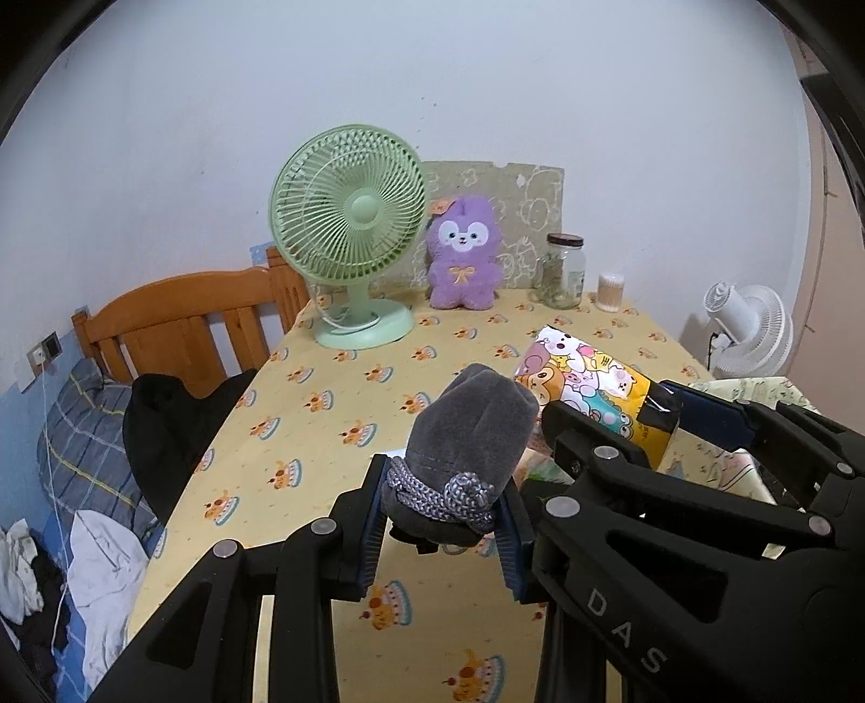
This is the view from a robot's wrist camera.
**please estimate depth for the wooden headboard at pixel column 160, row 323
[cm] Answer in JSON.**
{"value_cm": 66.3}

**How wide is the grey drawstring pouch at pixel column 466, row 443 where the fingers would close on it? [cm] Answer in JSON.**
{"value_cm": 3.1}

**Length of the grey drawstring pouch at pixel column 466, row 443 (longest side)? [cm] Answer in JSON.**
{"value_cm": 5.1}

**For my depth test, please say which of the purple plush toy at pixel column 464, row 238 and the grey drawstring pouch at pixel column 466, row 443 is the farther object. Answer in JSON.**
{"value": "purple plush toy"}

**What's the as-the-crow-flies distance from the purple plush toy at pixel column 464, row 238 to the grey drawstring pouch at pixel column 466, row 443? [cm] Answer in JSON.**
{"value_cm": 54.7}

